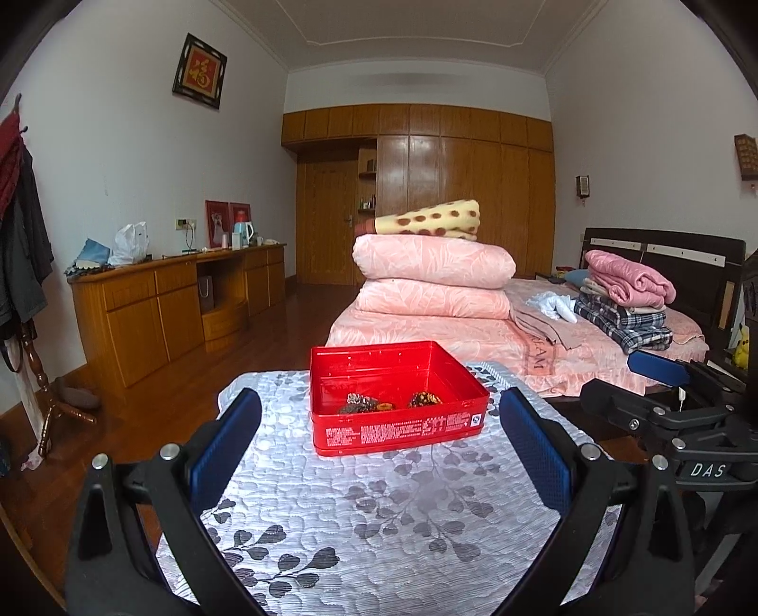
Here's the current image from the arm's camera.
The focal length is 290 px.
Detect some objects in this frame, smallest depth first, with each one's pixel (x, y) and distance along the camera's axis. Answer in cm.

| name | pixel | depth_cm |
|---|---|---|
| bed | [450, 528] | 23.2 |
| red plastic box | [392, 373] | 57.5 |
| pink folded quilt | [455, 262] | 107.4 |
| pink folded quilt | [397, 296] | 113.3 |
| wooden cabinet | [179, 309] | 148.0 |
| framed wall picture | [219, 223] | 239.6 |
| wooden cabinet | [257, 280] | 243.0 |
| framed wall picture | [239, 212] | 268.8 |
| wooden cabinet | [541, 174] | 303.0 |
| wooden cabinet | [340, 118] | 320.0 |
| wooden cabinet | [392, 151] | 323.9 |
| wooden cabinet | [316, 123] | 325.1 |
| wooden cabinet | [293, 123] | 328.4 |

